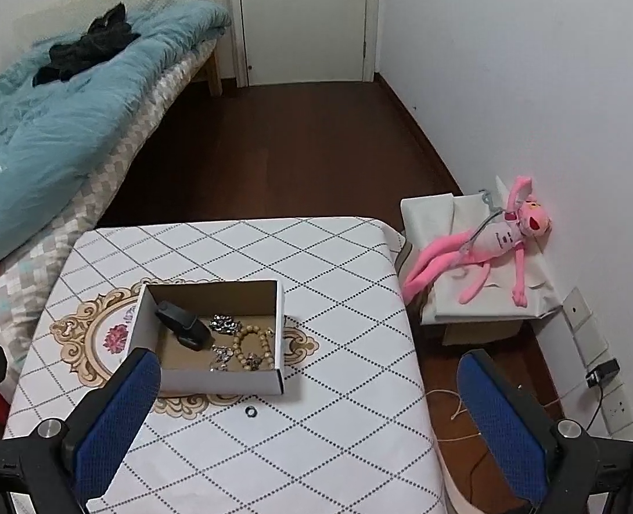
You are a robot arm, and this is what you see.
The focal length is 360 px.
Looking through the camera, the surface at [506, 51] is about 0.791 meters away.
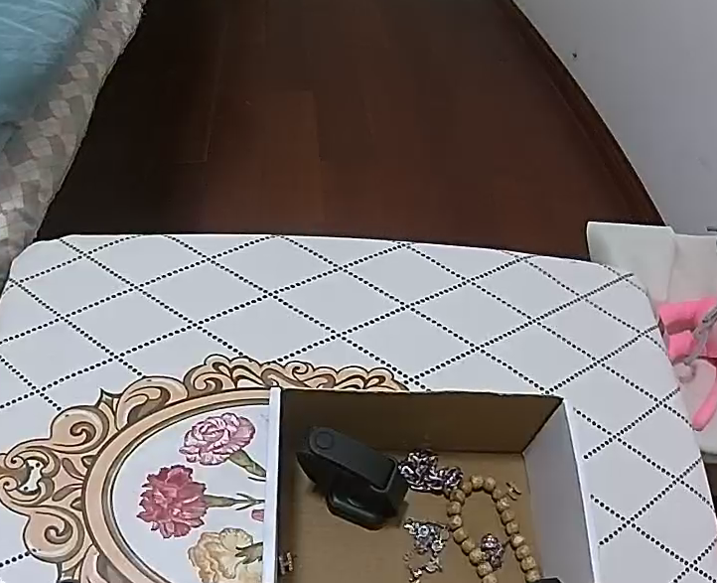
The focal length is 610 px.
Looking through the camera, the surface at [331, 565] is about 0.337 meters away.
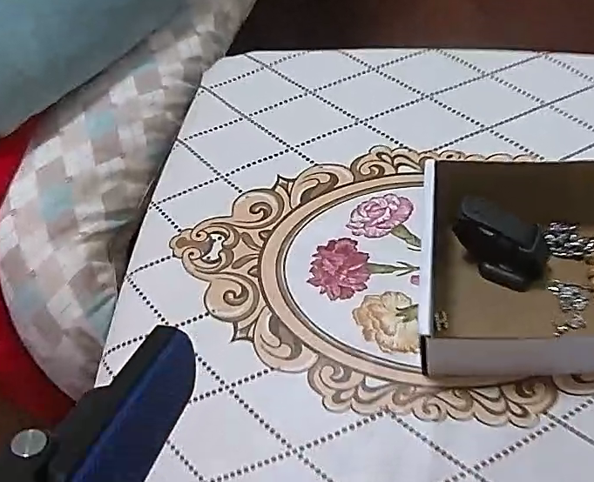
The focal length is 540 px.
Looking through the camera, the surface at [97, 83] is about 0.503 meters away.
